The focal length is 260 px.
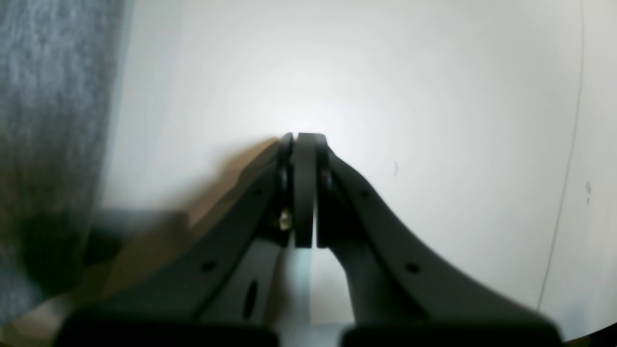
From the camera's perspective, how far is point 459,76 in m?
0.146

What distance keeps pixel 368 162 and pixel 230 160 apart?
6.9 cm

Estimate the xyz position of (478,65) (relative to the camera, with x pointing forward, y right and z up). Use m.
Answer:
(0.149, 0.096, 0.061)

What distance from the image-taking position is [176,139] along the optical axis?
111 mm

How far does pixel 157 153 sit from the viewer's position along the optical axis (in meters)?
0.109

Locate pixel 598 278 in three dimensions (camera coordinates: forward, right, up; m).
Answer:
(0.212, 0.238, -0.086)

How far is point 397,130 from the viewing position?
0.140 m

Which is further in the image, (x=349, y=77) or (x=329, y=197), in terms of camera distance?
(x=349, y=77)

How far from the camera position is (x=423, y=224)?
0.153 meters

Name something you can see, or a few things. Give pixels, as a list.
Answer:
- T-shirt (48,97)

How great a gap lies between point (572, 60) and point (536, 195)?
9.2cm

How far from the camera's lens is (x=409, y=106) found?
0.140 meters

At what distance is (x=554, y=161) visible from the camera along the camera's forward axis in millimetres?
177

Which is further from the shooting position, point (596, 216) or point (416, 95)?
point (596, 216)

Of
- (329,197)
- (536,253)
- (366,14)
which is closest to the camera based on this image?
(329,197)

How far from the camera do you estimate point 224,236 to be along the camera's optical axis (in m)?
0.066

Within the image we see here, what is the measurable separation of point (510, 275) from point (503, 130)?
0.101m

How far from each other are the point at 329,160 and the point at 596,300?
11.18 inches
